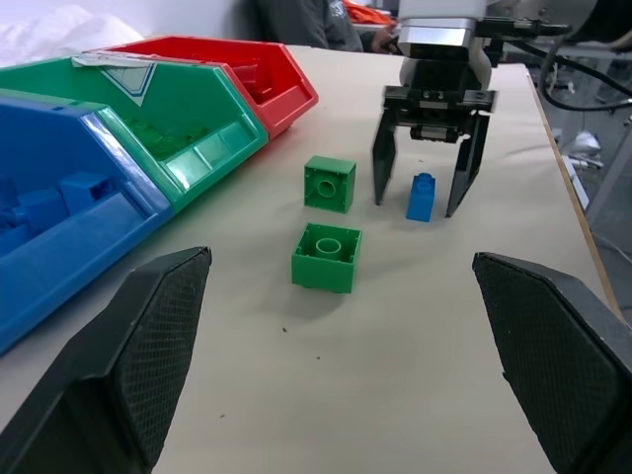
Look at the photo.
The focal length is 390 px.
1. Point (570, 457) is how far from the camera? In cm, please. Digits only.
6.5
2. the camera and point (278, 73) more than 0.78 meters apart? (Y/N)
N
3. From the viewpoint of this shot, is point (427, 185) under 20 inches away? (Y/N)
Y
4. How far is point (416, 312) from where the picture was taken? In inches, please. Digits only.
7.3
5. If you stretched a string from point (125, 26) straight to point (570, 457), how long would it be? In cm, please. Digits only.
69.4
